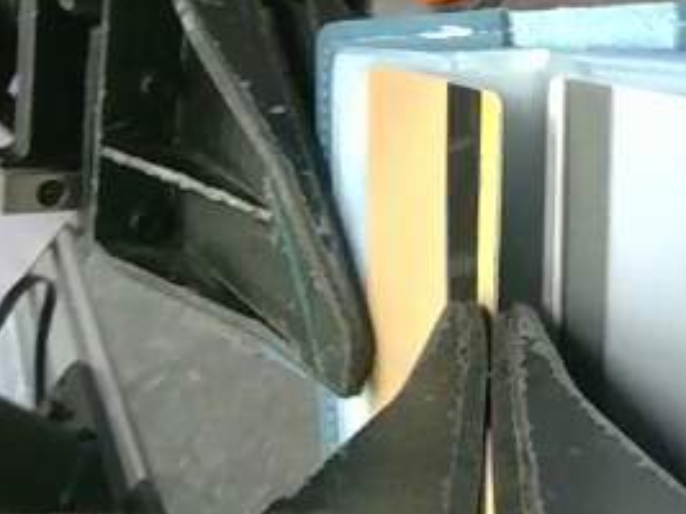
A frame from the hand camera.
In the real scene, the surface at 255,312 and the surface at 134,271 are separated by 0.033 metres, point to point.
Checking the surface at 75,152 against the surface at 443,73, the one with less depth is the surface at 443,73.
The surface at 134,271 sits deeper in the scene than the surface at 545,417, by 0.139 metres.
